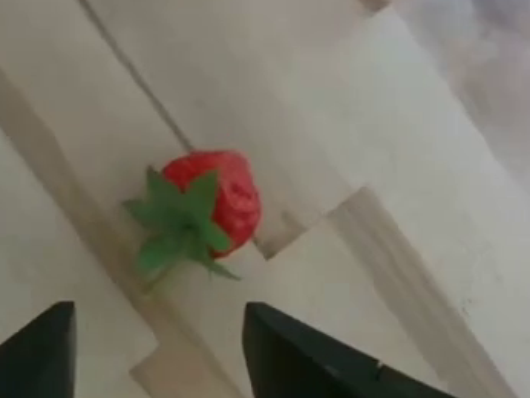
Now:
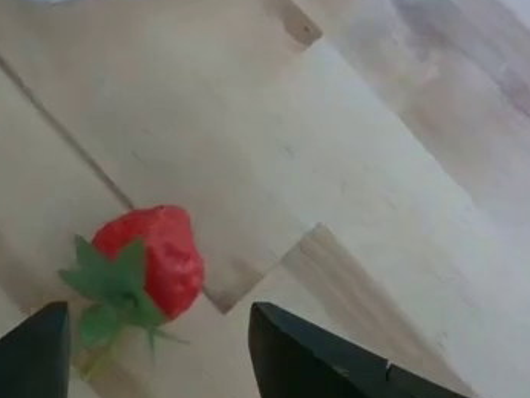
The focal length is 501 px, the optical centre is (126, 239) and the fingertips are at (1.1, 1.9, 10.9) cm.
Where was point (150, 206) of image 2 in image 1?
[212, 149]
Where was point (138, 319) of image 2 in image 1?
[196, 250]
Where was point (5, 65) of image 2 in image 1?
[88, 6]
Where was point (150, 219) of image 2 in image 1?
[215, 159]
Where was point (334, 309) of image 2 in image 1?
[370, 268]
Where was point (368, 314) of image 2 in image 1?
[401, 276]
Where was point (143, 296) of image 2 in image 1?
[208, 225]
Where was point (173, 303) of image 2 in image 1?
[233, 237]
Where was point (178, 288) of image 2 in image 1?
[238, 223]
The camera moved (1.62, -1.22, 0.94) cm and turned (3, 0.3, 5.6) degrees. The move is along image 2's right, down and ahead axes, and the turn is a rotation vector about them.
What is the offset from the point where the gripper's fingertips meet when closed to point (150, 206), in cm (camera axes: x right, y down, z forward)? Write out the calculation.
In image 1: (212, 149)
Lens distortion: small
Without the rotation = (212, 149) rotated by (-3, -0.3, -5.6) degrees = (201, 168)
Disparity in x = 201 - 150 = 51 px
Pixels from centre = 201 - 126 = 75 px
Depth = (focal length * move right - pixels from centre * move ahead) / disparity = (501 * 1.62 - 75 * 0.94) / 51 = (811.62 - 70.5) / 51 = 741.12 / 51 = 14.5 cm
Right of the camera = (x - centre x) * depth / focal length = (150 - 126) * 14.5 / 501 = 0.7 cm
Down from the camera = (y - centre y) * depth / focal length = (206 - 239) * 14.5 / 501 = -1.0 cm
From the fingertips = (right, down, depth) - fingertips = (0.7, -1.0, 14.5) - (1.1, 1.9, 10.9) = (-0.4, -2.9, 3.6) cm
Between the fingers? no
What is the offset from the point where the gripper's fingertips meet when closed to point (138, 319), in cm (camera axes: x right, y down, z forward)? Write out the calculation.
In image 1: (196, 250)
Lens distortion: small
Without the rotation = (196, 250) rotated by (-3, -0.3, -5.6) degrees = (196, 269)
Disparity in x = 196 - 138 = 58 px
Pixels from centre = 196 - 126 = 70 px
Depth = (focal length * move right - pixels from centre * move ahead) / disparity = (501 * 1.62 - 70 * 0.94) / 58 = (811.62 - 65.8) / 58 = 745.82 / 58 = 12.9 cm
Right of the camera = (x - centre x) * depth / focal length = (138 - 126) * 12.9 / 501 = 0.3 cm
Down from the camera = (y - centre y) * depth / focal length = (319 - 239) * 12.9 / 501 = 2.1 cm
From the fingertips = (right, down, depth) - fingertips = (0.3, 2.1, 12.9) - (1.1, 1.9, 10.9) = (-0.8, 0.2, 2.0) cm
Between the fingers? no
